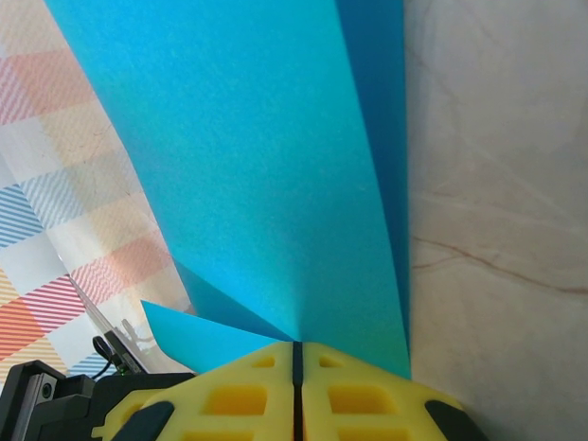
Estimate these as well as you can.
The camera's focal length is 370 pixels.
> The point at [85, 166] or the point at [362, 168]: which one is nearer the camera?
The point at [362, 168].
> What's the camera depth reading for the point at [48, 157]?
9.8 in.
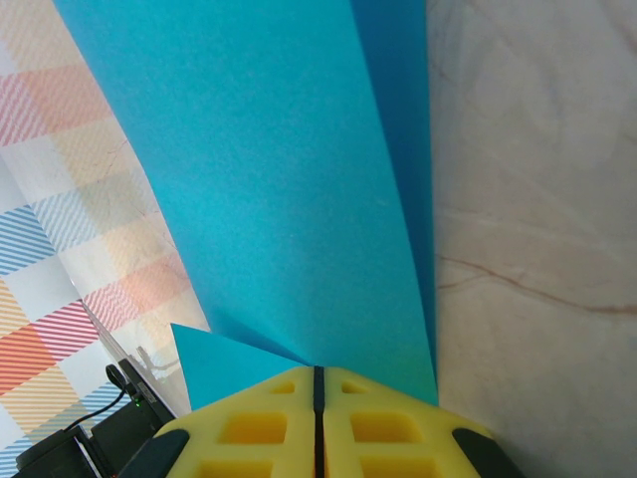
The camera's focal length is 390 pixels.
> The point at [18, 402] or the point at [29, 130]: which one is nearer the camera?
The point at [29, 130].
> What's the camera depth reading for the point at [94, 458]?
15.8 in.
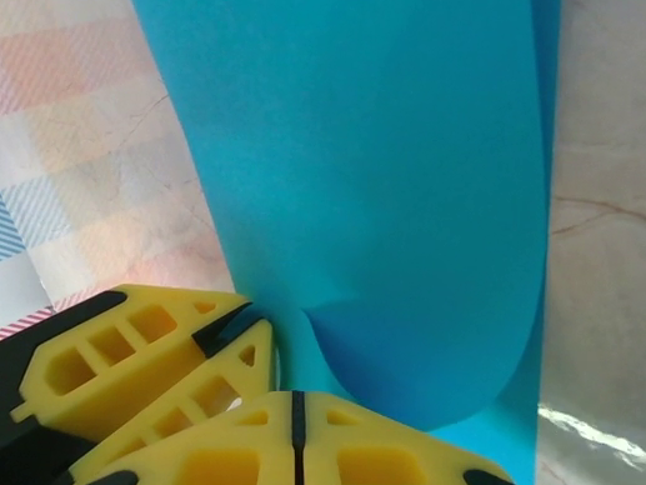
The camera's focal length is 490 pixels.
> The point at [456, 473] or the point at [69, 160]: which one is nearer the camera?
The point at [456, 473].
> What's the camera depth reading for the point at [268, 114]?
4.0 in.
